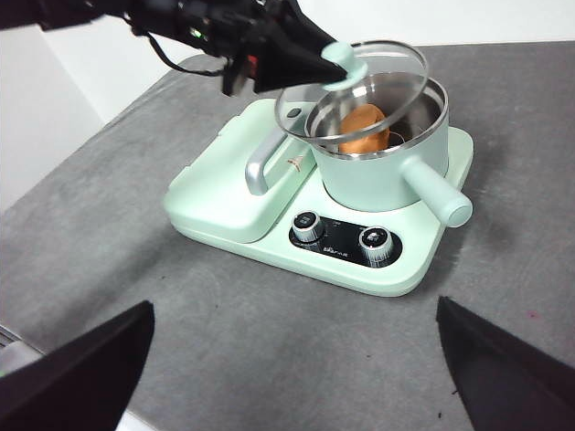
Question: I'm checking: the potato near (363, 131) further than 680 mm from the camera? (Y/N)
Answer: N

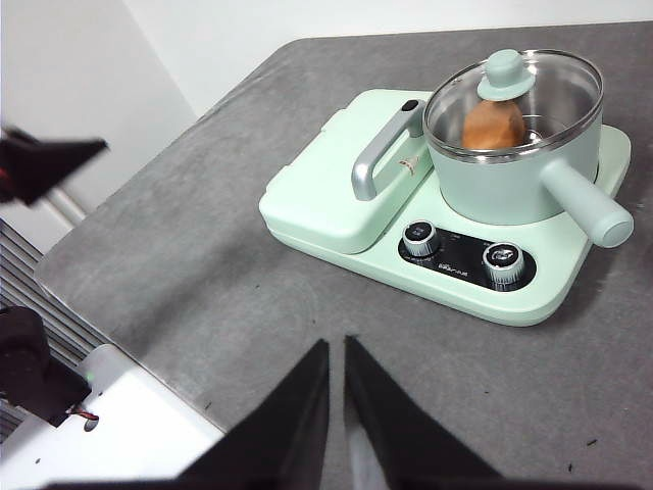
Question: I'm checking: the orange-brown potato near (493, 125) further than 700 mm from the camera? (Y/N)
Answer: N

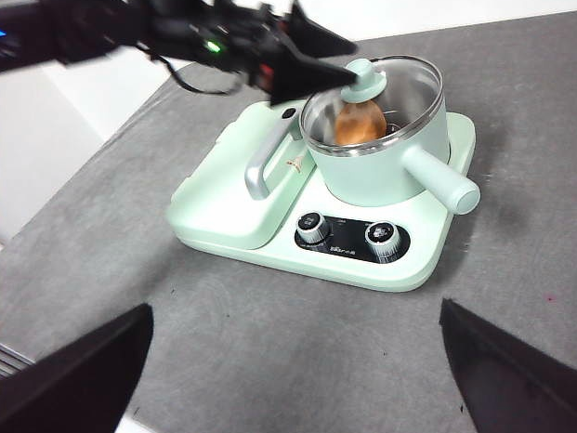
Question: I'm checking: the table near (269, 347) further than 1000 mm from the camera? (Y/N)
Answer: N

